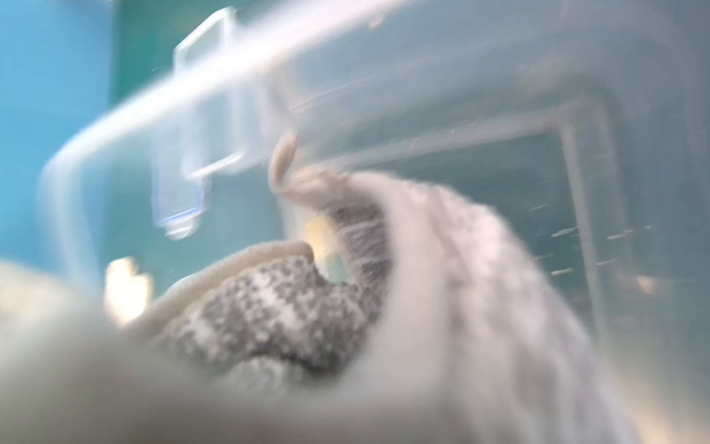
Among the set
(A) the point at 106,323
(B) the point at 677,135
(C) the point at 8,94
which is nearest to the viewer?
(A) the point at 106,323

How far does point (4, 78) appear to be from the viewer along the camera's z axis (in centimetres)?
45.9

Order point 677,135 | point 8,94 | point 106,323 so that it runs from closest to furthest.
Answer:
point 106,323
point 677,135
point 8,94

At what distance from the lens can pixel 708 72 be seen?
0.449 feet

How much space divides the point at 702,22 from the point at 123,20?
0.72m

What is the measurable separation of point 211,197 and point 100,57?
0.39m

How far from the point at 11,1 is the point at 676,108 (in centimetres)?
77.6

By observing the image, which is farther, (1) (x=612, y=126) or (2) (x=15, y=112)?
(2) (x=15, y=112)

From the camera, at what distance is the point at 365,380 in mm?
61

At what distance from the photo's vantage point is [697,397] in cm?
14.9

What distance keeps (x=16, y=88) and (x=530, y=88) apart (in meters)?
0.68

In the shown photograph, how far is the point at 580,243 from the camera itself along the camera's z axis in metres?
0.17

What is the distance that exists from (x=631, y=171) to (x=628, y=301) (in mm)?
61

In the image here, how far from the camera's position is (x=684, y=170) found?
0.14 metres

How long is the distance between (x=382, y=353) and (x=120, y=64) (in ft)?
2.18

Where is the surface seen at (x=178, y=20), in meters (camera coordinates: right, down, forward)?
(-0.239, -0.254, 0.413)

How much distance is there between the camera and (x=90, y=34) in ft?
1.71

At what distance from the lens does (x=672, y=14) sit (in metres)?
0.14

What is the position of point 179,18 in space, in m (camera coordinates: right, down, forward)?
(-0.238, -0.257, 0.413)

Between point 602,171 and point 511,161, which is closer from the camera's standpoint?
point 602,171

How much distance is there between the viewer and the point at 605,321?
166mm

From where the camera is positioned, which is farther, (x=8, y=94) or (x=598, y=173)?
(x=8, y=94)

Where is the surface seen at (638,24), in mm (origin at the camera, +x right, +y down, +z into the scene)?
(147, -95, 149)
